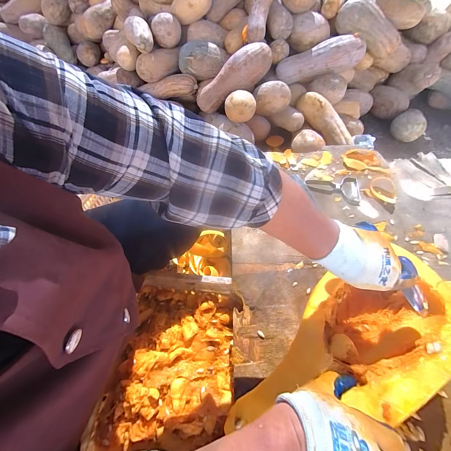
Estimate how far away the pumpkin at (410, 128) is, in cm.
123.6
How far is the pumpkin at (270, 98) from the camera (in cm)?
113.9
